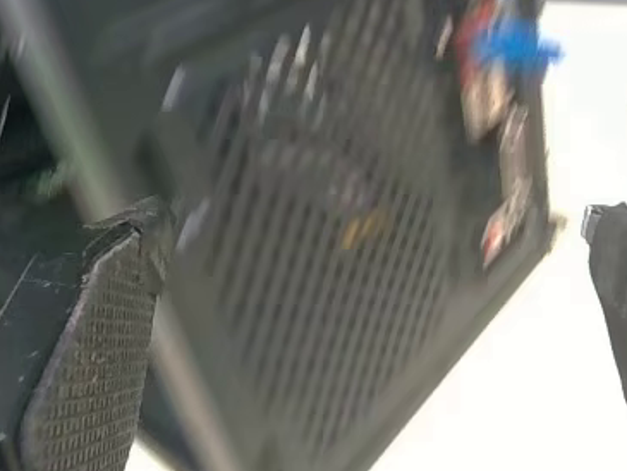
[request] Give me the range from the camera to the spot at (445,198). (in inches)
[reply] approx. 9.6 in
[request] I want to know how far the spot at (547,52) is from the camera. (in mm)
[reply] approx. 225 mm
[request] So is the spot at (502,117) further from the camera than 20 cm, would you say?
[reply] yes
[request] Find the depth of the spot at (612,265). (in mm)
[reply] approx. 94 mm
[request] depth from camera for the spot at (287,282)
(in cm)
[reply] approx. 19.4 cm
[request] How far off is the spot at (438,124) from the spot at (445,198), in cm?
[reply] approx. 2.9 cm
